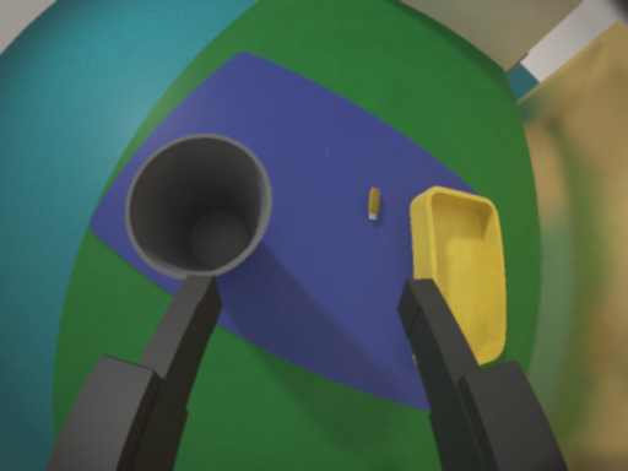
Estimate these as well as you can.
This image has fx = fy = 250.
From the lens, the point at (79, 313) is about seven inches away.
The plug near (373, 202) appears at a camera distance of ten inches.
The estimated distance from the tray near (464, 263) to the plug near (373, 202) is six inches.
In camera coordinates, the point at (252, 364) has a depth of eight inches.
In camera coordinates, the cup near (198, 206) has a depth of eight inches.
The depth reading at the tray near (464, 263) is eleven inches.
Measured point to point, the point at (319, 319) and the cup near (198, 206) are six inches apart.
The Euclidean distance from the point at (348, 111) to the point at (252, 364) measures twelve inches.
